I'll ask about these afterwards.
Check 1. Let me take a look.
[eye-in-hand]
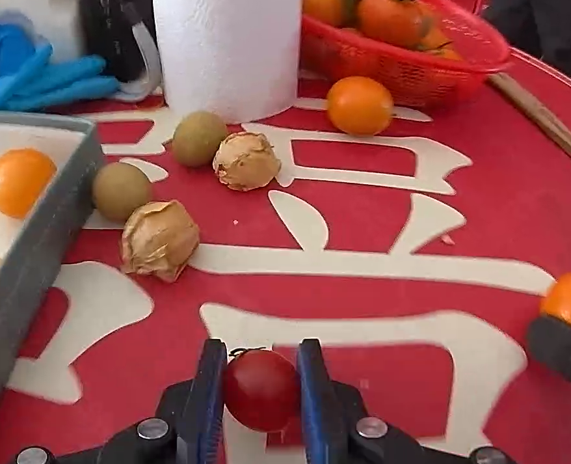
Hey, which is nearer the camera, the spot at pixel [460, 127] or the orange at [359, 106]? The closer one is the orange at [359, 106].
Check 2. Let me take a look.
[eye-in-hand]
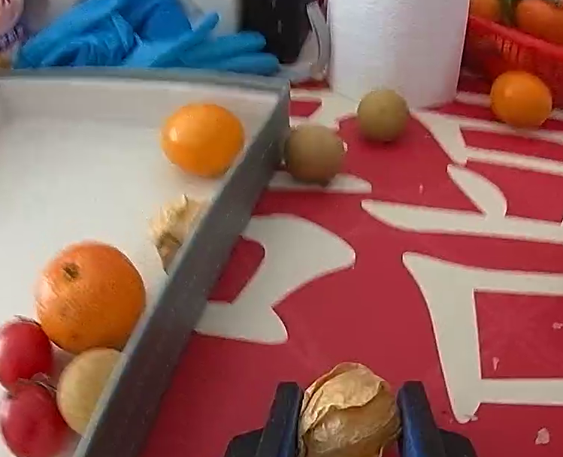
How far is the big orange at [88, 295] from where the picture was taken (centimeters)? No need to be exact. Close to 13 cm.
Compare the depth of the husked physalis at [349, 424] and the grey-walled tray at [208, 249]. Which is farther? Looks like the grey-walled tray.
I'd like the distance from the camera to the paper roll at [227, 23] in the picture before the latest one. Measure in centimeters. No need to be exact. That's 17 cm.
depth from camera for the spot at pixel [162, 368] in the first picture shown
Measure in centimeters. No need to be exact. Roughly 13 cm.
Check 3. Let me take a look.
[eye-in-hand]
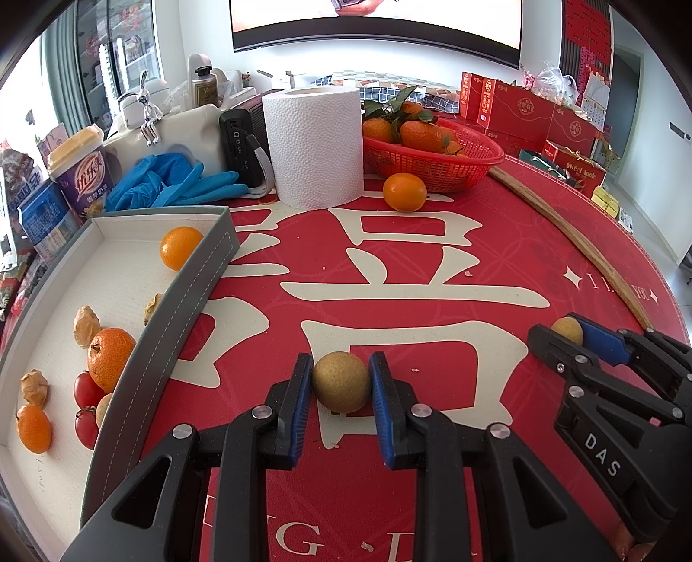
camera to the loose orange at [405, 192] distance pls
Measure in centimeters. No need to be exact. Approximately 19 cm.
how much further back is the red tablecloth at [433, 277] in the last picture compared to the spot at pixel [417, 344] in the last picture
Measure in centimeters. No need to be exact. My estimate is 3 cm.
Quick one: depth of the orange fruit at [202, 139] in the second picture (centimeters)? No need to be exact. I'd say 19 cm.
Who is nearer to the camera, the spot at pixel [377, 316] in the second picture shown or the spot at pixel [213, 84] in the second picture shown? The spot at pixel [377, 316] in the second picture shown, I think.
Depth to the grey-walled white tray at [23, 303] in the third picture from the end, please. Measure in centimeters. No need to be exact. It's about 12 cm away.
